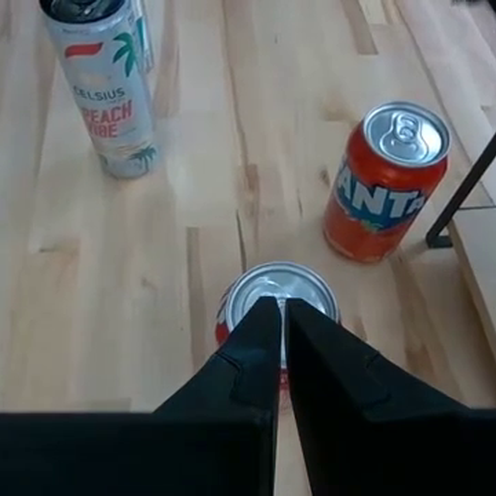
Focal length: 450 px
the red can at (x=393, y=170) width ... 6.0 cm
estimated depth of the red can at (x=393, y=170) ... 26.8 cm
the red can at (x=393, y=170) end-to-end length ... 12.3 cm
